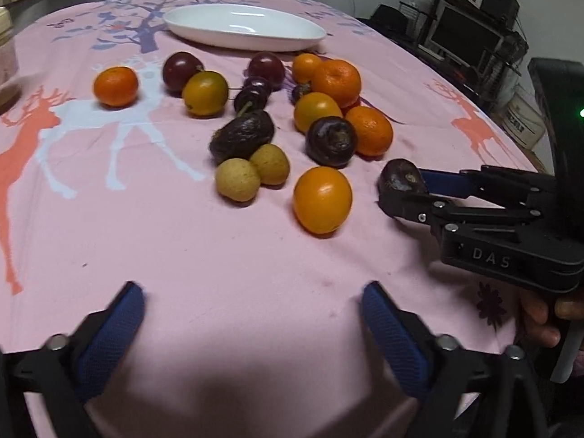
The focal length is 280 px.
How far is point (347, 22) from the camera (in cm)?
56.7
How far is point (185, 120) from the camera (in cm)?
21.2
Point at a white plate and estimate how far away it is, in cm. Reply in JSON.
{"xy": [296, 31], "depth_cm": 41.5}
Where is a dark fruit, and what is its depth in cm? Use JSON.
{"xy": [331, 139], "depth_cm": 18.5}
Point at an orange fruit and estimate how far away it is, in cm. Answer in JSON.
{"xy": [322, 194], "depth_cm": 14.3}
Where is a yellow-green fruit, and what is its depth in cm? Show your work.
Position in the image: (271, 163)
Edges: (261, 146), (281, 184)
Size in the image = √((281 − 261)² + (184 − 146)²) = 43 px
Actual size ≈ 2.7 cm
Depth = focal length × actual size ÷ size in the image = 280 × 2.7 ÷ 43 = 17.6 cm
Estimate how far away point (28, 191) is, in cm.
14.5
